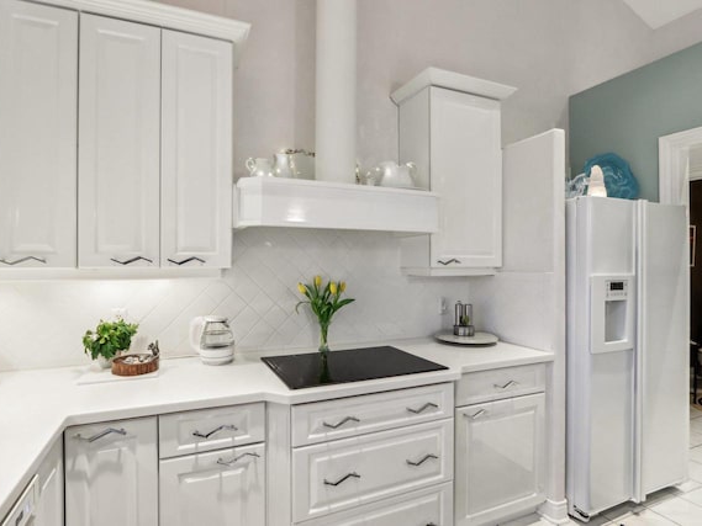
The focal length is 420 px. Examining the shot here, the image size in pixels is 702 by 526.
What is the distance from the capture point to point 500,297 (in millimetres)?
2614

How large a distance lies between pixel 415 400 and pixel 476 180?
133 cm

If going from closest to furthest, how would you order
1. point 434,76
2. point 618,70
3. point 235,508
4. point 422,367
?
point 235,508, point 422,367, point 434,76, point 618,70

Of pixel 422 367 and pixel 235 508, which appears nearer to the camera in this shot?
pixel 235 508

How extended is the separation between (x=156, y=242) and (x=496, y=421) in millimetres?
1823

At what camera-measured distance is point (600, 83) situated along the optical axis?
345 cm

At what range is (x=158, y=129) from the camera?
171 centimetres

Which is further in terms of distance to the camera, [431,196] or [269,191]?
[431,196]

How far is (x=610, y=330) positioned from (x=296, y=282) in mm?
1775

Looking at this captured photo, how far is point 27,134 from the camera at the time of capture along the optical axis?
151 centimetres

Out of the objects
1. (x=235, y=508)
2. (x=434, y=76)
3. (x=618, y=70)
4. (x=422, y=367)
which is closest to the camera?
(x=235, y=508)

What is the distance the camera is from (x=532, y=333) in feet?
7.87

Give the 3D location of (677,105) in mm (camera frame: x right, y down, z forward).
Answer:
(2114, -1023, 2794)

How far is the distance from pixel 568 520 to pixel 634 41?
11.6ft

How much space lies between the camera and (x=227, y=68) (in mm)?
1830

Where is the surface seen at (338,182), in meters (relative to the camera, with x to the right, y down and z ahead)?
(-0.06, -0.39, 2.03)

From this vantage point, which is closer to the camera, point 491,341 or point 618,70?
point 491,341

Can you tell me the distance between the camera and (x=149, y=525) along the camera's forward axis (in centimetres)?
143

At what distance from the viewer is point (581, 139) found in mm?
3326

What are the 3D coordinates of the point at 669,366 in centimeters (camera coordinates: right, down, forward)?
(185, 60, 251)

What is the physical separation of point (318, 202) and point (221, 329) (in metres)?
0.75

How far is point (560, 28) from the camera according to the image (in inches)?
131

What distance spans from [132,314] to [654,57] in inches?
165
